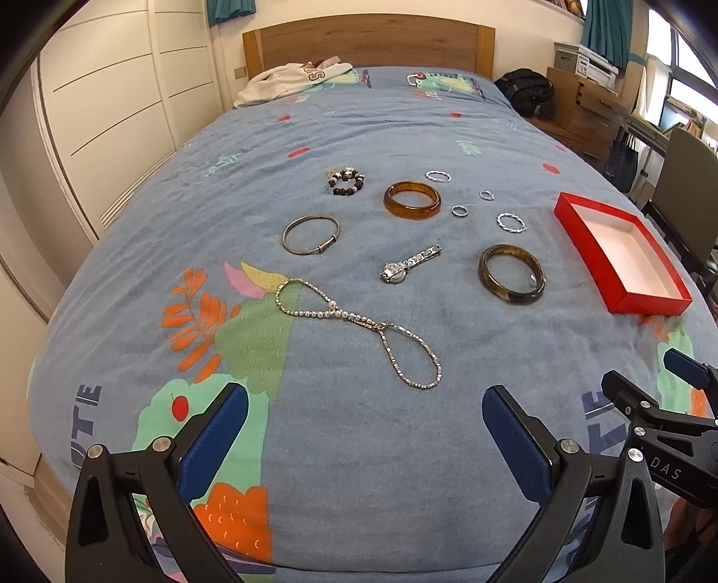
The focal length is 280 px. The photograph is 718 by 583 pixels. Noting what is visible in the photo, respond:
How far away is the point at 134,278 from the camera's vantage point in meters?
0.296

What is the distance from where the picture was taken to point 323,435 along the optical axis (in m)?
0.185

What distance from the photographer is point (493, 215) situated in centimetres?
32.7

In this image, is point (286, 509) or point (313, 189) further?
point (313, 189)

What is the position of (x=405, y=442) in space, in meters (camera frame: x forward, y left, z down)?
(0.180, -0.029, 0.098)

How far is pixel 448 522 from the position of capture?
0.463ft

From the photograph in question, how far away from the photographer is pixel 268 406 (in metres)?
0.198

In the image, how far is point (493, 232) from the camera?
30.6cm

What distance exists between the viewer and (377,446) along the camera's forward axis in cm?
17.9

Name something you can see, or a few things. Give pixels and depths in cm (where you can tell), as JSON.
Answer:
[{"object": "wooden headboard", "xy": [368, 40]}, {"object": "silver watch", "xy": [409, 265], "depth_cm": 28.2}, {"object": "amber bangle", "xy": [411, 200]}, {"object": "bed", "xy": [359, 448], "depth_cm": 17.9}, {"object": "rhinestone chain", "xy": [359, 320]}]

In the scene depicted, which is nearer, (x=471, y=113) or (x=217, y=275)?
(x=217, y=275)

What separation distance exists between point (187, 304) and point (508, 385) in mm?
329

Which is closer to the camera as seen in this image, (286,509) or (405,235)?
(286,509)

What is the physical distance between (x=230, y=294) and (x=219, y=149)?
554 mm

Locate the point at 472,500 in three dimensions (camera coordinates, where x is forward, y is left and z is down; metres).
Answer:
(0.148, -0.076, 0.137)

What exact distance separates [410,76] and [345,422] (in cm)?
148.7

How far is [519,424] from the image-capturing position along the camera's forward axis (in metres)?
0.077

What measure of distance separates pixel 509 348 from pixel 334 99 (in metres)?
1.067
